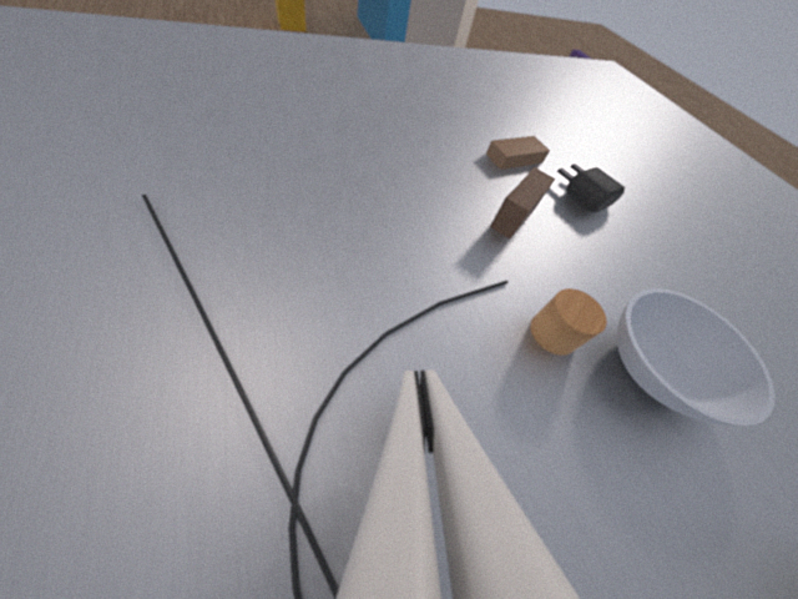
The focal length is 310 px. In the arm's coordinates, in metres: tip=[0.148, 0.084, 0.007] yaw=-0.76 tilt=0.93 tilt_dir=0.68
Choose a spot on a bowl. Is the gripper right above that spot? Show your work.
Bowl: at (693, 360)
Going straight down, the gripper lands at: (408, 397)
Offset right in the image ≈ 0.195 m
Offset up in the image ≈ 0.030 m
Image right, in the arm's axes = (cos(yaw), sin(yaw)) = (cos(-0.76), sin(-0.76)) = (0.725, -0.689)
Image up, in the arm's axes = (-sin(yaw), cos(yaw)) = (0.689, 0.725)
Move = offset right · image right + offset up · image up = 0.195 · (0.725, -0.689) + 0.030 · (0.689, 0.725) = (0.162, -0.113) m
Target = tip + move = (0.148, 0.084) + (0.162, -0.113) = (0.310, -0.029) m
Length of the move = √(0.162² + (-0.113)²) = 0.198 m
Lined up (within 0.02 m)? 0.198 ≥ 0.02, so no
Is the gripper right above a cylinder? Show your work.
Cylinder: at (567, 321)
Going straight down, the gripper lands at: (408, 397)
Offset right in the image ≈ 0.089 m
Offset up in the image ≈ 0.038 m
Image right, in the arm's axes = (cos(yaw), sin(yaw)) = (cos(-0.76), sin(-0.76)) = (0.725, -0.689)
Image up, in the arm's axes = (-sin(yaw), cos(yaw)) = (0.689, 0.725)
Move = offset right · image right + offset up · image up = 0.089 · (0.725, -0.689) + 0.038 · (0.689, 0.725) = (0.091, -0.034) m
Target = tip + move = (0.148, 0.084) + (0.091, -0.034) = (0.239, 0.050) m
Length of the move = √(0.091² + (-0.034)²) = 0.097 m
Lined up (within 0.02 m)? 0.097 ≥ 0.02, so no
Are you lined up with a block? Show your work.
Block: at (521, 202)
Going straight down, the gripper lands at: (408, 397)
Offset right in the image ≈ 0.086 m
Offset up in the image ≈ 0.140 m
Image right, in the arm's axes = (cos(yaw), sin(yaw)) = (cos(-0.76), sin(-0.76)) = (0.725, -0.689)
Image up, in the arm's axes = (-sin(yaw), cos(yaw)) = (0.689, 0.725)
Move = offset right · image right + offset up · image up = 0.086 · (0.725, -0.689) + 0.140 · (0.689, 0.725) = (0.159, 0.042) m
Target = tip + move = (0.148, 0.084) + (0.159, 0.042) = (0.307, 0.126) m
Length of the move = √(0.159² + 0.042²) = 0.164 m
Lined up (within 0.02 m)? 0.164 ≥ 0.02, so no
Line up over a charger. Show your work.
Charger: at (592, 187)
Going straight down, the gripper lands at: (408, 397)
Offset right in the image ≈ 0.173 m
Offset up in the image ≈ 0.189 m
Image right, in the arm's axes = (cos(yaw), sin(yaw)) = (cos(-0.76), sin(-0.76)) = (0.725, -0.689)
Image up, in the arm's axes = (-sin(yaw), cos(yaw)) = (0.689, 0.725)
Move = offset right · image right + offset up · image up = 0.173 · (0.725, -0.689) + 0.189 · (0.689, 0.725) = (0.256, 0.018) m
Target = tip + move = (0.148, 0.084) + (0.256, 0.018) = (0.404, 0.102) m
Length of the move = √(0.256² + 0.018²) = 0.257 m
Lined up to begin with (within 0.02 m)? 0.257 ≥ 0.02, so no
